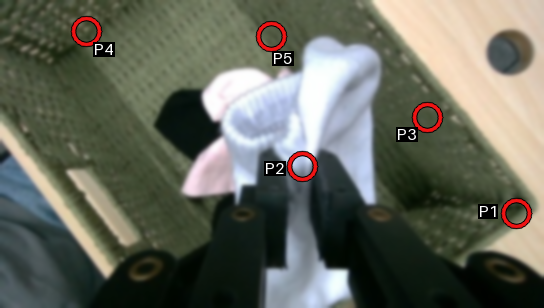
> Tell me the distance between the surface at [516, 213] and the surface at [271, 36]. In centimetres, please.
Around 26.9 cm, point to point.
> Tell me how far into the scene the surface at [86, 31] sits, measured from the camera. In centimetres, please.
It's roughly 30.8 cm from the lens.
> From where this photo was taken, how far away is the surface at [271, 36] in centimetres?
Approximately 31.0 cm.
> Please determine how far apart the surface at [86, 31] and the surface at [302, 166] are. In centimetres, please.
About 33.3 cm.
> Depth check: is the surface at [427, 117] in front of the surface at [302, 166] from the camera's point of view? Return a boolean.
false
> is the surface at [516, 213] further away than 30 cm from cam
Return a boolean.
false
